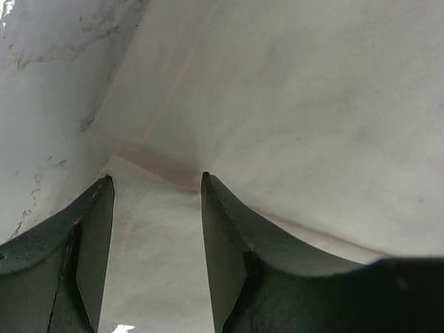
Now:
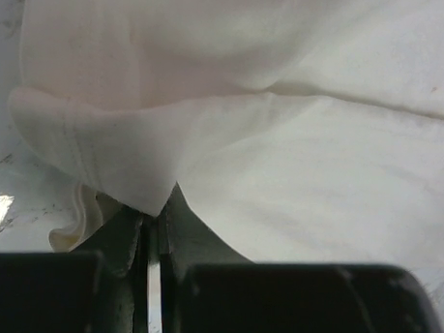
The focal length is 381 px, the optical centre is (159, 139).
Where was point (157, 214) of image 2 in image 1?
on the gripper
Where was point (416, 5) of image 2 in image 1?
out of view
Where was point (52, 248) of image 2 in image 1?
hidden
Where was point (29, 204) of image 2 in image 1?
hidden
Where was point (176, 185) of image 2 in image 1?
moved
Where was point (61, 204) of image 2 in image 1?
hidden
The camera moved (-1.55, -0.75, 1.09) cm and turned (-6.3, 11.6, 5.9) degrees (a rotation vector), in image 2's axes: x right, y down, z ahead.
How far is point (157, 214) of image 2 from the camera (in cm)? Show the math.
In image 1: it moves with the camera, so can't triangulate
Depth ≈ 10.4 cm
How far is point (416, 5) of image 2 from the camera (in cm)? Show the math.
In image 1: out of view, so can't triangulate
Depth ≈ 15.4 cm
